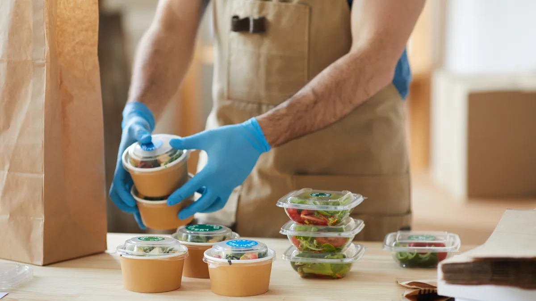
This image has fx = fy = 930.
Guess the length of the clear plastic container at <319, 206>.
About 13 centimetres
How wide must the gripper open to fit around the kraft paper food cup at <239, 268>?
About 10 centimetres
